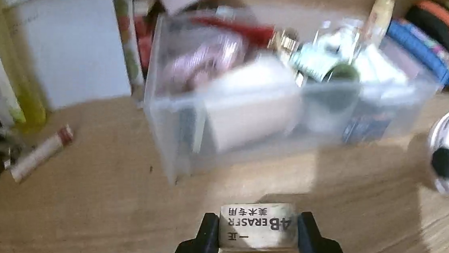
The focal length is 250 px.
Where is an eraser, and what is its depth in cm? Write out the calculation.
Pixel: (258, 227)
Opposite edges: (257, 203), (258, 251)
Size in pixels = sqrt((258 - 257)^2 + (251 - 203)^2) = 48 px
Physical size ≈ 2.4 cm
Distance = focal length * physical size / size in pixels = 250 * 2.4 / 48 = 12.5 cm
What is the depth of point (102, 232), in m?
0.146
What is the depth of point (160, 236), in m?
0.152
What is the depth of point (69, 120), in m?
0.214
